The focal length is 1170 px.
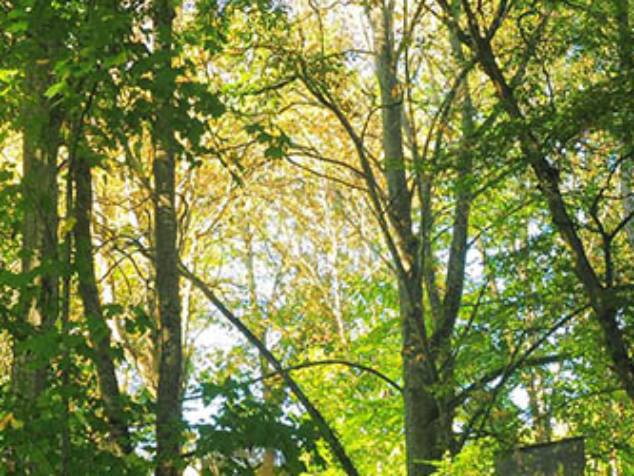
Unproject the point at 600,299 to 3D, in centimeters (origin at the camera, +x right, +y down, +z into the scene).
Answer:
(264, 58, 1103)

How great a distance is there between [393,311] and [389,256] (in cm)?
108

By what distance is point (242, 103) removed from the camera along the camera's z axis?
1476 cm

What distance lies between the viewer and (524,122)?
1108 centimetres

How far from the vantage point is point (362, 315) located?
1967 centimetres

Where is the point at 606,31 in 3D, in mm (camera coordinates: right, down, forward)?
(2893, -2063, 11956)

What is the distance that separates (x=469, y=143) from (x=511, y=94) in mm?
749

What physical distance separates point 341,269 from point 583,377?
7.88 metres

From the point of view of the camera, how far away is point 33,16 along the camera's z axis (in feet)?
14.8

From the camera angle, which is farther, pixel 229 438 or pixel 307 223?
pixel 307 223

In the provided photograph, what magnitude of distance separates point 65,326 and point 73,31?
129cm

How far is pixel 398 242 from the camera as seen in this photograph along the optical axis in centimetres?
1514

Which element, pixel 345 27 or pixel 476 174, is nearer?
pixel 476 174

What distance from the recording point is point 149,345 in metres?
16.3

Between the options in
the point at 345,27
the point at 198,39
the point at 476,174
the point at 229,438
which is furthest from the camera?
the point at 345,27

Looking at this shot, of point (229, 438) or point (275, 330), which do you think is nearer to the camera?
point (229, 438)

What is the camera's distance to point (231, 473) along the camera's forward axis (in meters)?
4.05

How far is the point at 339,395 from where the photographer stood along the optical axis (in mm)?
19984

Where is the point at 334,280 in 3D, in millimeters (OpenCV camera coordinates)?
(293, 765, 20726)

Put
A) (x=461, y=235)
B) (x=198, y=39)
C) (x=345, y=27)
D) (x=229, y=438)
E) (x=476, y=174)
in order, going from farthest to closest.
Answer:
(x=345, y=27) > (x=461, y=235) > (x=476, y=174) > (x=198, y=39) > (x=229, y=438)

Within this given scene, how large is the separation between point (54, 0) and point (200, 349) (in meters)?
16.4

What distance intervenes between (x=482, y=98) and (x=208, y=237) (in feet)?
17.4

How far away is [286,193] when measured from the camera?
19754 mm
